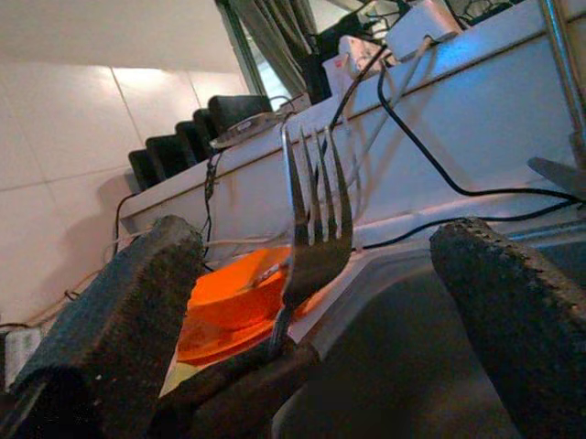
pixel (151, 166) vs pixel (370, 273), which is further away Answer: pixel (151, 166)
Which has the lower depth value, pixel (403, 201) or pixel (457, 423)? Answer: pixel (457, 423)
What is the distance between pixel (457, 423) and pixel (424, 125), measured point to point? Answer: approx. 35.4 cm
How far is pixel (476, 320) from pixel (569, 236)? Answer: approx. 36.9 cm
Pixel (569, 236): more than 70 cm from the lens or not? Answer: no
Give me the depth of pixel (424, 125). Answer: approx. 47.9 cm
